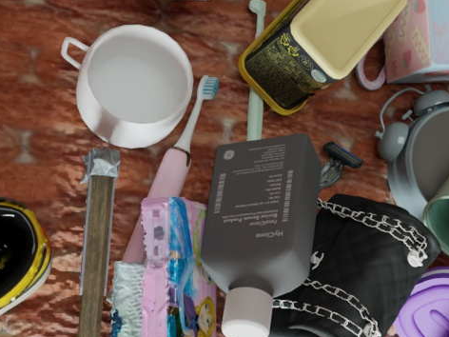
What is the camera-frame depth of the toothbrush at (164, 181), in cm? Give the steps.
Edge pixels: (211, 76), (135, 264)
True size parallel to the image plane: about 17.6 cm
Size in the image = sqrt((211 - 135)^2 + (264 - 76)^2) = 203 px
Focal length: about 870 px
Distance = focal length * true size / size in the image = 870 * 17.6 / 203 = 75.4 cm
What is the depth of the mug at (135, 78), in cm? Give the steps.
Edge pixels: (64, 59), (188, 59)
True size parallel to the image plane: about 10.6 cm
Size in the image = 188 - 64 = 124 px
Distance = focal length * true size / size in the image = 870 * 10.6 / 124 = 74.4 cm
